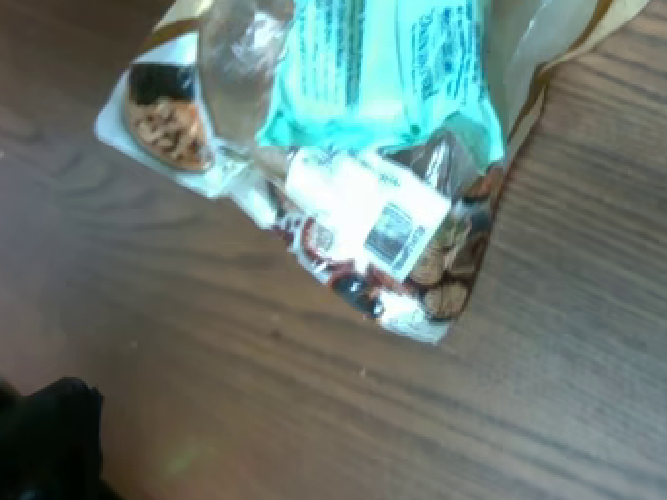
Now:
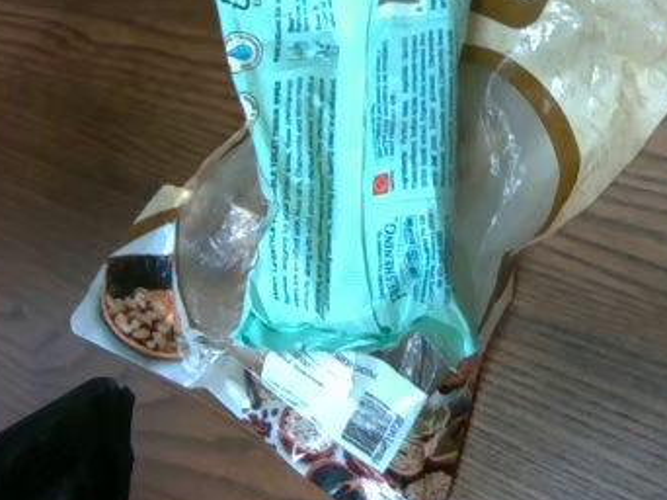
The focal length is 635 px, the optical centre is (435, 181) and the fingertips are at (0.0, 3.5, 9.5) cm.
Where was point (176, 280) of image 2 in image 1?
[199, 88]
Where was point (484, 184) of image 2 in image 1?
out of view
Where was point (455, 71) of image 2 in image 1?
out of view
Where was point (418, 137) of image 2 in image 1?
out of view
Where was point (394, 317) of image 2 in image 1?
[425, 114]
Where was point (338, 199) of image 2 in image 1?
out of view
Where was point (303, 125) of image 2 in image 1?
out of view
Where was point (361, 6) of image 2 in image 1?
out of view
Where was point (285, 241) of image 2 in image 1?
[316, 31]
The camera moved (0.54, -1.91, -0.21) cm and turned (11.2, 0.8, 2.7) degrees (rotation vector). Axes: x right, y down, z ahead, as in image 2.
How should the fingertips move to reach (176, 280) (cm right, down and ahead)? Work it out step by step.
Same point in image 1: (199, 88)
Lens distortion: small
With the camera's turn undone = (199, 88) rotated by (-11.2, -0.8, -2.7) degrees = (189, 224)
Disparity in y = 224 − 280 = -56 px
Pixels from centre = 224 − 181 = 43 px
Depth = (focal length × move down − pixels from centre × move ahead) ÷ disparity = (635 × (-1.91) − 43 × (-0.21)) ÷ (-56) = (-1212.85 − (-9.03)) ÷ (-56) = -1203.82 ÷ (-56) = 21.5 cm
Right of the camera = (x − centre x) × depth ÷ focal length = (176 − 435) × 21.5 ÷ 635 = -8.8 cm
Down from the camera = (y − centre y) × depth ÷ focal length = (280 − 181) × 21.5 ÷ 635 = 3.4 cm
From the fingertips = (right, down, depth) − fingertips = (-8.8, 3.4, 21.5) − (0.0, 3.5, 9.5) = (-8.8, -0.1, 12.0) cm
Between the fingers? no
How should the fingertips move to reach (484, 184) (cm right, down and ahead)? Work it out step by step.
Same point in image 1: out of view, so can't triangulate
Depth ≈ 17.3 cm
Right of the camera = (x − centre x) × depth ÷ focal length = (484 − 435) × 17.3 ÷ 635 = 1.3 cm
Down from the camera = (y − centre y) × depth ÷ focal length = (184 − 181) × 17.3 ÷ 635 = 0.1 cm
From the fingertips = (right, down, depth) − fingertips = (1.3, 0.1, 17.3) − (0.0, 3.5, 9.5) = (1.3, -3.4, 7.8) cm
Between the fingers? no
